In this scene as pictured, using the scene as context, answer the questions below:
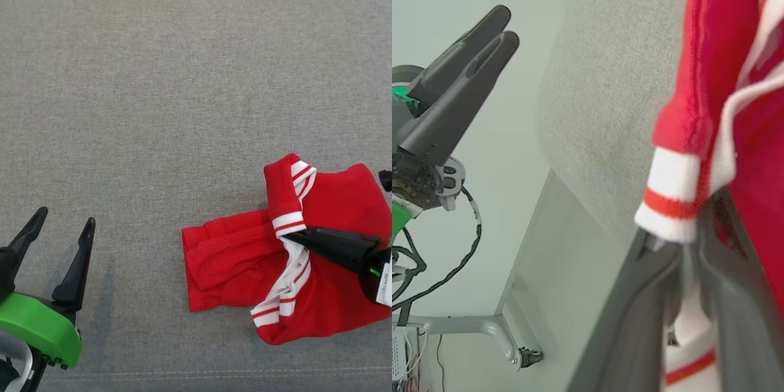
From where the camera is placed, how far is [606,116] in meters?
0.442

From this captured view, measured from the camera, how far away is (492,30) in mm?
286

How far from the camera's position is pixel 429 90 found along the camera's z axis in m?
0.292

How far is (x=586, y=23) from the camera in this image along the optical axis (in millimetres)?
533

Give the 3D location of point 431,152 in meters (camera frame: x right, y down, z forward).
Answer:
(-0.089, -0.026, 0.278)

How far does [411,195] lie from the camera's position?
29.9cm

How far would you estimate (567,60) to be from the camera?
22.48 inches

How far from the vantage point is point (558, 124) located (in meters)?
0.556

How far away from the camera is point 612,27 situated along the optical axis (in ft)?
1.531

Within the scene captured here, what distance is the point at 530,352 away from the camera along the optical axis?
43.78 inches
